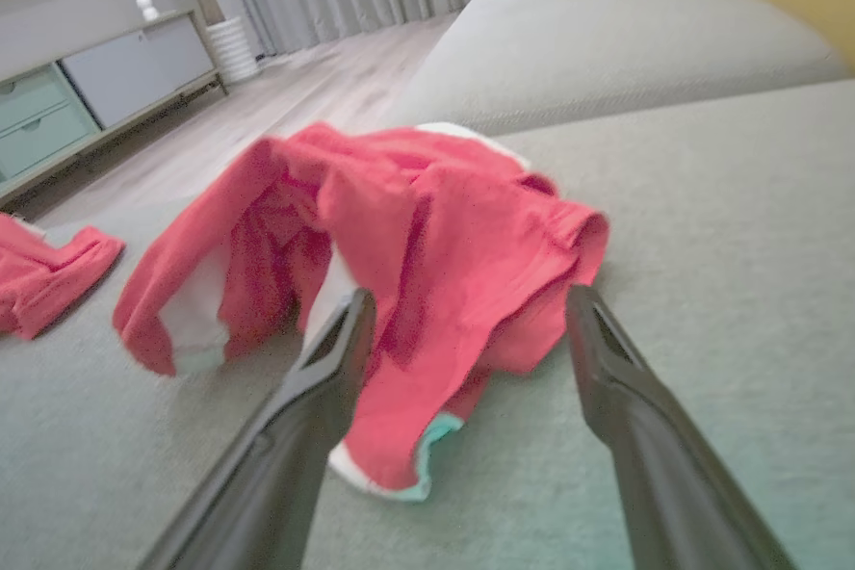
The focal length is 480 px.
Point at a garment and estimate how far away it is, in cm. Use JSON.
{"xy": [400, 209], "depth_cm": 17.6}
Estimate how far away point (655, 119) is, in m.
0.34
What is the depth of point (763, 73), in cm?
49.0
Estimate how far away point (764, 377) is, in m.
0.16
